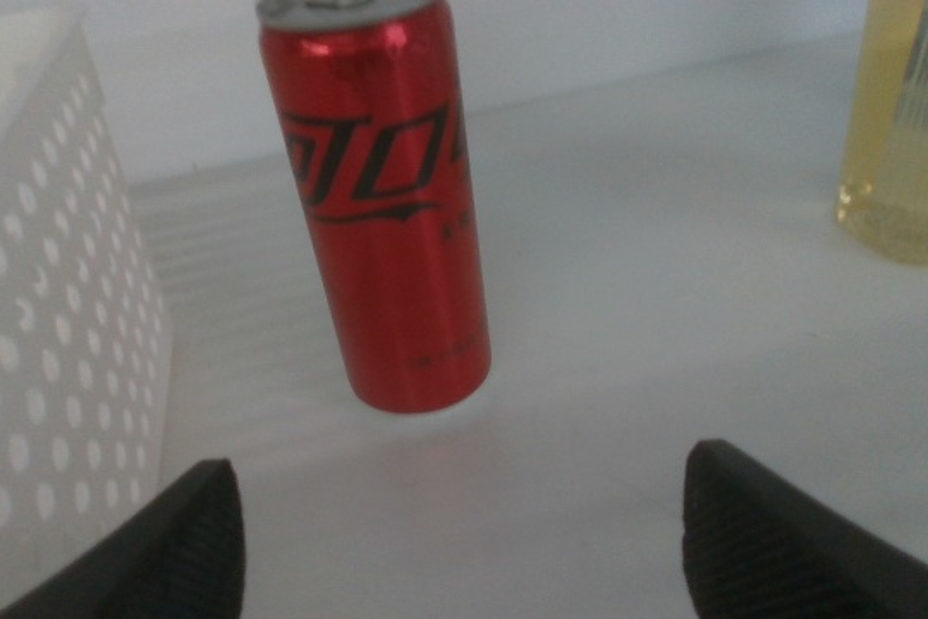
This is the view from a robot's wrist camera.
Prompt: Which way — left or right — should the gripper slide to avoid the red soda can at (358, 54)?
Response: right

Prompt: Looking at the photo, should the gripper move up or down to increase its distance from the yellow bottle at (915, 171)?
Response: down

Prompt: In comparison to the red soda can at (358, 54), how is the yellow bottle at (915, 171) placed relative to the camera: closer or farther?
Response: farther

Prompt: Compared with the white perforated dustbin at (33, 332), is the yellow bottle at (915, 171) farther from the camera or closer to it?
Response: farther

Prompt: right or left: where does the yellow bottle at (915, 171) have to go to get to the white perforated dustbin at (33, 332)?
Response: left

